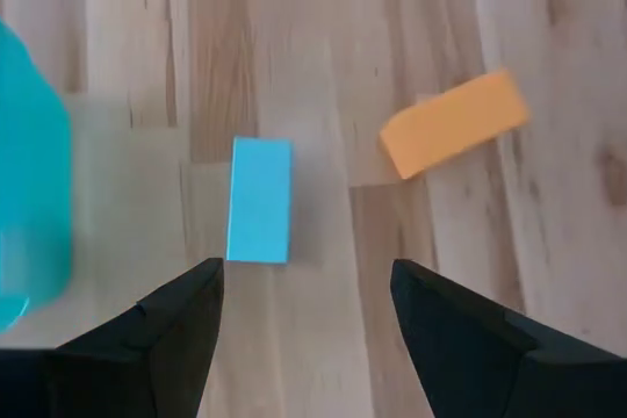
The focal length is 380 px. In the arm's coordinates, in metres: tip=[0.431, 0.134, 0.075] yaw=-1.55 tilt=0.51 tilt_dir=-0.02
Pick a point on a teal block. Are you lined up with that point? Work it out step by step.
Teal block: pixel (258, 244)
Where the gripper would land: (297, 276)
Offset right in the picture ≈ -0.020 m
Offset up in the picture ≈ 0.015 m
Picture right, in the arm's axes = (cos(yaw), sin(yaw)) = (cos(-1.55), sin(-1.55)) = (0.021, -1.000)
Picture up, in the arm's axes = (-sin(yaw), cos(yaw)) = (1.000, 0.021)
Move = offset right × picture right + offset up × picture up = -0.020 × (0.021, -1.000) + 0.015 × (1.000, 0.021) = (0.015, 0.020) m
Target = tip + move = (0.431, 0.134) + (0.015, 0.020) = (0.446, 0.154) m
Length of the move = √(0.015² + 0.020²) = 0.025 m
Lined up (within 0.02 m)? 0.025 ≥ 0.02, so no
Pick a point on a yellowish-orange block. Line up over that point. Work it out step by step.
Yellowish-orange block: pixel (465, 116)
Where the gripper would land: (297, 276)
Offset right in the picture ≈ 0.079 m
Offset up in the picture ≈ 0.074 m
Picture right, in the arm's axes = (cos(yaw), sin(yaw)) = (cos(-1.55), sin(-1.55)) = (0.021, -1.000)
Picture up, in the arm's axes = (-sin(yaw), cos(yaw)) = (1.000, 0.021)
Move = offset right × picture right + offset up × picture up = 0.079 × (0.021, -1.000) + 0.074 × (1.000, 0.021) = (0.076, -0.077) m
Target = tip + move = (0.431, 0.134) + (0.076, -0.077) = (0.507, 0.057) m
Length of the move = √(0.076² + (-0.077)²) = 0.108 m
Already lined up (within 0.02 m)? 0.108 ≥ 0.02, so no
